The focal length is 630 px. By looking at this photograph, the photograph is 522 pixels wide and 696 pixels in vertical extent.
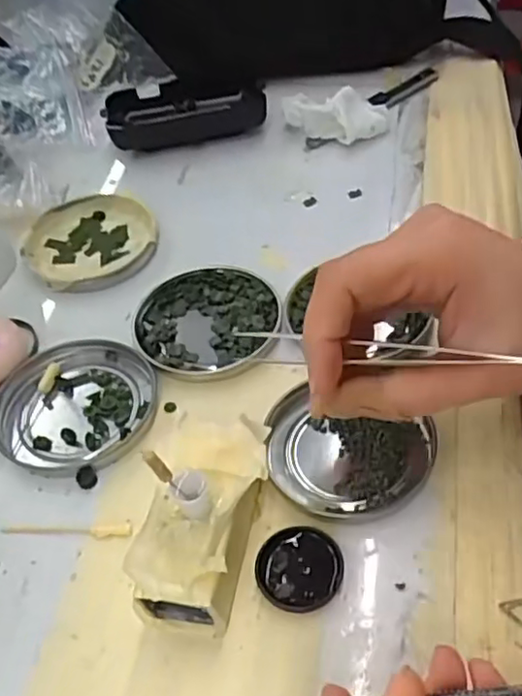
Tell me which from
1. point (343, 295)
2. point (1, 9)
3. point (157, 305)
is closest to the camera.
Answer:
point (343, 295)

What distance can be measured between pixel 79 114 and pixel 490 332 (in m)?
0.383

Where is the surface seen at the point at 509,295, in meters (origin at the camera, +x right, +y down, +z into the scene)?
(0.091, -0.019, 0.226)

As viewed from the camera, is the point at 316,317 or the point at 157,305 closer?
the point at 316,317

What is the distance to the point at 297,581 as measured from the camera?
253mm

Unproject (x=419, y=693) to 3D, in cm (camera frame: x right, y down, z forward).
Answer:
(4.4, 9.7, 16.3)

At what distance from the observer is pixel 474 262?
0.721 feet

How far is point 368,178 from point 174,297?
0.517 ft

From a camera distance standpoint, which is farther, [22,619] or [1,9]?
[1,9]

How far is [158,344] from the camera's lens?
35.1cm

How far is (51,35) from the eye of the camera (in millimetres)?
559

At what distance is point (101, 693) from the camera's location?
233 mm

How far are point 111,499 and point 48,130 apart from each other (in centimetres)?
30.2

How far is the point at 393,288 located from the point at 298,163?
260mm

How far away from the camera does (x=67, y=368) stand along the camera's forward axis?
348mm

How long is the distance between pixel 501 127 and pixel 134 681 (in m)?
0.442

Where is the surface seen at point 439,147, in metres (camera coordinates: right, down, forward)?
(0.131, -0.145, 0.474)

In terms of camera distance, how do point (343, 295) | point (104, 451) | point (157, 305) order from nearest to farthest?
1. point (343, 295)
2. point (104, 451)
3. point (157, 305)

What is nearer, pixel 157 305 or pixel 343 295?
pixel 343 295

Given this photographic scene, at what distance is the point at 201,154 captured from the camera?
1.539ft

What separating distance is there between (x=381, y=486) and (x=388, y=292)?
0.322 feet

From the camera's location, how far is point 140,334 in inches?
13.93

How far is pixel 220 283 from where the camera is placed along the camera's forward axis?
374mm
